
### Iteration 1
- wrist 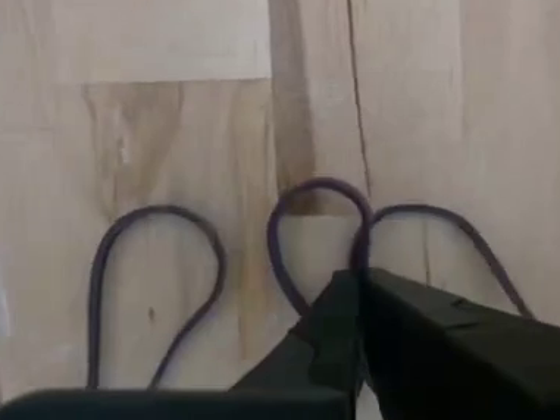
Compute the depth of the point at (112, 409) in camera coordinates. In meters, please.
0.034
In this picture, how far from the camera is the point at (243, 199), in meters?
0.099

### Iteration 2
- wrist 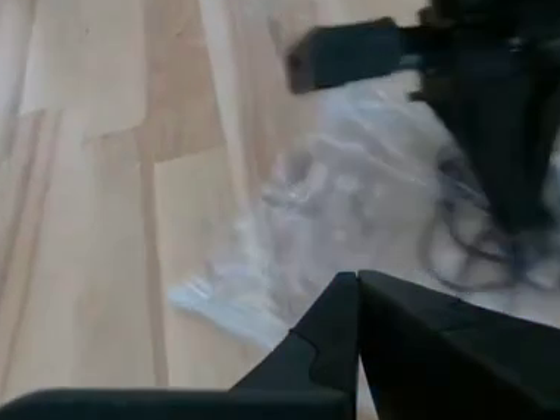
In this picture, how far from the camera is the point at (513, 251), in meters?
0.211
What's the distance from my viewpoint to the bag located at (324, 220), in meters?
0.238
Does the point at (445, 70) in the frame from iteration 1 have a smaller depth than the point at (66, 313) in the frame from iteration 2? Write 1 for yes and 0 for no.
1
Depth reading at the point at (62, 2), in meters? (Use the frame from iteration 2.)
0.395
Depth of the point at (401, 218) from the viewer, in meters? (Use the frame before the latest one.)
0.101
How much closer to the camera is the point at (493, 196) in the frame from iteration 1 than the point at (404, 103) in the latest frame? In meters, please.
0.171
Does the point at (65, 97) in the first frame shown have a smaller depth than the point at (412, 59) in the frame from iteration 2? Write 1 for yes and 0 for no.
1
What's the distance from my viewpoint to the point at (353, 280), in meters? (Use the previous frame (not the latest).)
0.094
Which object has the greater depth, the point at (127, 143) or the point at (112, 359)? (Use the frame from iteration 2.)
point at (127, 143)
